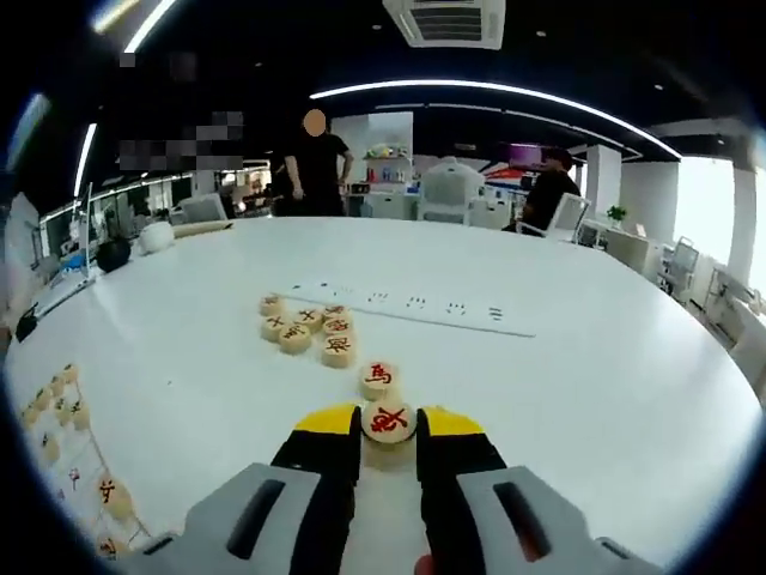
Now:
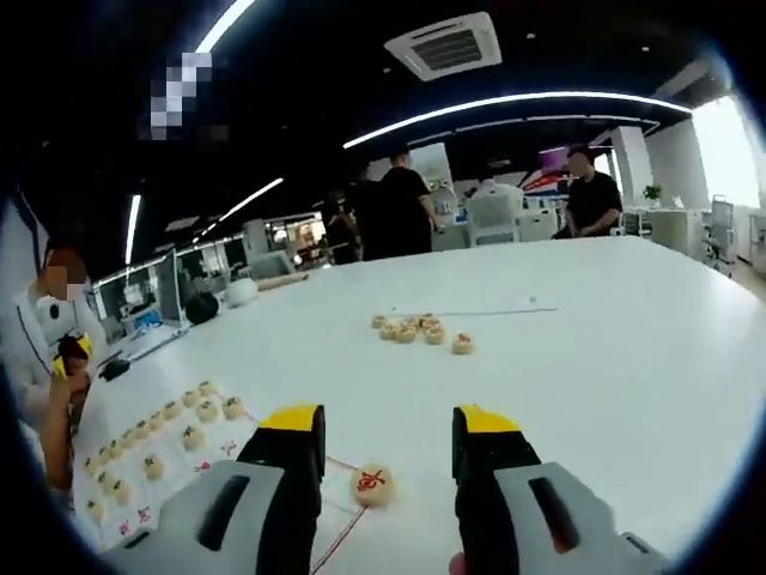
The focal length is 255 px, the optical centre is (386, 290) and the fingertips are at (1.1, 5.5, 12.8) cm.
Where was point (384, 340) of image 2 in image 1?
[264, 340]
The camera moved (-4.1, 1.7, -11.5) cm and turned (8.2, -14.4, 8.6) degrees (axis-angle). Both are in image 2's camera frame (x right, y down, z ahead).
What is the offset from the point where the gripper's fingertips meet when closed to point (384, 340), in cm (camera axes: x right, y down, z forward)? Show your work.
In image 1: (264, 340)
Lens distortion: small
With the camera's turn undone = (264, 340) rotated by (-8.2, 14.4, -8.6) degrees = (343, 386)
Shift in y = 386 − 340 = 46 px
Pixels from centre = 386 − 290 = 96 px
Depth = (focal length × move down − pixels from centre × move ahead) ÷ shift = (255 × 1.7 − 96 × (-11.5)) ÷ 46 = (433.5 − (-1104)) ÷ 46 = 1537.5 ÷ 46 = 33.4 cm
Right of the camera = (x − centre x) × depth ÷ focal length = (384 − 386) × 33.4 ÷ 255 = -0.3 cm
Down from the camera = (y − centre y) × depth ÷ focal length = (340 − 290) × 33.4 ÷ 255 = 6.5 cm
Offset = (right, down, depth) − fingertips = (-0.3, 6.5, 33.4) − (1.1, 5.5, 12.8) = (-1.4, 1.0, 20.6) cm
Between the fingers? no
